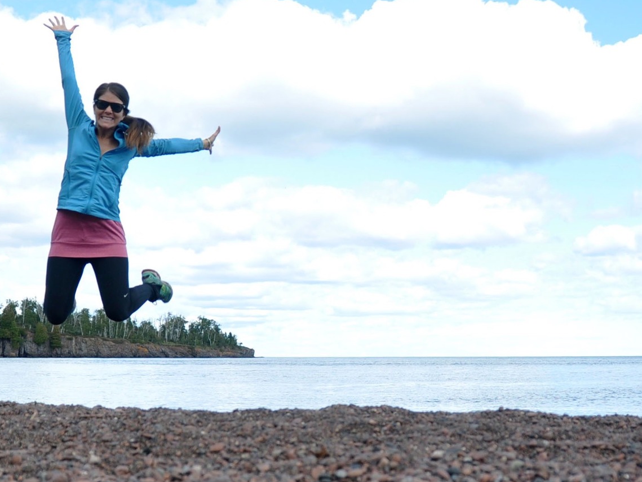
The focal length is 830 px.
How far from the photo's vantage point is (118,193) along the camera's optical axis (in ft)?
26.8

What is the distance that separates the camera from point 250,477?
554 cm

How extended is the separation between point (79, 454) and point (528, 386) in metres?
20.5

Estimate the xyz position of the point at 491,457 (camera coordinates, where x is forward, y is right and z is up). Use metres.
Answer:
(5.85, 1.22, -1.55)

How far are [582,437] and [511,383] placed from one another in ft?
74.4

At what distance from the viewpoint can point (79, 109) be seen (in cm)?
813

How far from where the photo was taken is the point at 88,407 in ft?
31.6

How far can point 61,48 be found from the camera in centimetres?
810

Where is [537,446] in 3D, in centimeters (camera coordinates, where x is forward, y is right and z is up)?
(631, 167, -158)

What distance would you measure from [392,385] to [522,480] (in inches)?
866

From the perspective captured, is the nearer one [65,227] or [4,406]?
[65,227]

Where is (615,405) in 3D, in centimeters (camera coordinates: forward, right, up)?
(1483, 532, -298)

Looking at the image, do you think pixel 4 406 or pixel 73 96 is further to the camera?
pixel 4 406

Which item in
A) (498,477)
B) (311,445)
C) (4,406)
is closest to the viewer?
(498,477)

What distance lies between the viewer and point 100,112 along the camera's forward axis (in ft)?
26.2

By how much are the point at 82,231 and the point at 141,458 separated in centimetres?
269

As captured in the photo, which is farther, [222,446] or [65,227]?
[65,227]

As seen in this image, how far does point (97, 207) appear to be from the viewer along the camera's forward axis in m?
7.98

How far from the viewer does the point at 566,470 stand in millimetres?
5290

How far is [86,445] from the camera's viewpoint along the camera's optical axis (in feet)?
22.2

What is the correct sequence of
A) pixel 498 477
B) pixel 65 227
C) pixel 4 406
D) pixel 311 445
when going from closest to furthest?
pixel 498 477, pixel 311 445, pixel 65 227, pixel 4 406

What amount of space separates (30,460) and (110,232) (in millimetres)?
2634

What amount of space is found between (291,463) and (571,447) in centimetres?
212
